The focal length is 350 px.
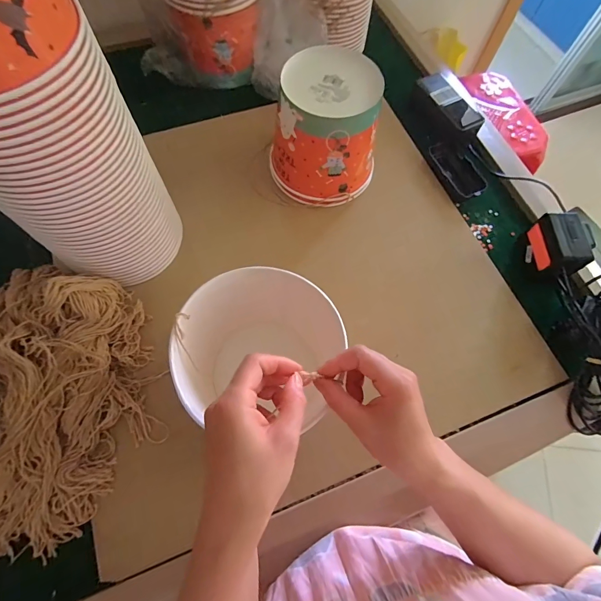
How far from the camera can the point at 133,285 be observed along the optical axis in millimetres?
473

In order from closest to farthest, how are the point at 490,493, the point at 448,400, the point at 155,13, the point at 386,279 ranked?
1. the point at 490,493
2. the point at 448,400
3. the point at 386,279
4. the point at 155,13

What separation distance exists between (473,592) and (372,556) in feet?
0.303

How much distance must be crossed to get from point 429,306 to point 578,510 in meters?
1.027

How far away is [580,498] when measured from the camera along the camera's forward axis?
1.006 metres

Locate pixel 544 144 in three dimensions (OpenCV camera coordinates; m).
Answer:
(0.583, -0.373, 0.828)

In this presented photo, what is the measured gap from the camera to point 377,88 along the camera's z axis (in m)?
0.441

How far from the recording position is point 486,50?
1.150m

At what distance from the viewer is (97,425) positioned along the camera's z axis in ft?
1.286

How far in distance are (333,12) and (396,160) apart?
0.911 ft

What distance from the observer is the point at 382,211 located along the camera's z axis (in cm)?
52.1

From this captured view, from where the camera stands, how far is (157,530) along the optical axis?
1.268 ft

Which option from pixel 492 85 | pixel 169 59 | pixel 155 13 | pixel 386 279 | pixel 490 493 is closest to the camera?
pixel 490 493

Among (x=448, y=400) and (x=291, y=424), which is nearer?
(x=291, y=424)

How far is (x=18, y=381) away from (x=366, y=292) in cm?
42.3

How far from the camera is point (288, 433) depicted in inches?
9.32

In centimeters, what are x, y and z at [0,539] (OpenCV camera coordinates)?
(-31.1, 24.7, 35.8)

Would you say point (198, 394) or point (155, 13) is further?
point (155, 13)

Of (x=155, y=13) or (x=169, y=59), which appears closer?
(x=155, y=13)

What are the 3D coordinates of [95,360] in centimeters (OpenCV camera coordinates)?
(-23.1, 6.8, 39.1)

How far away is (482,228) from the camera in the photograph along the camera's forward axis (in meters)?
0.540

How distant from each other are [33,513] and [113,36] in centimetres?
80.3

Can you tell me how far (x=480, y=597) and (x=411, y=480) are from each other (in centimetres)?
9.8
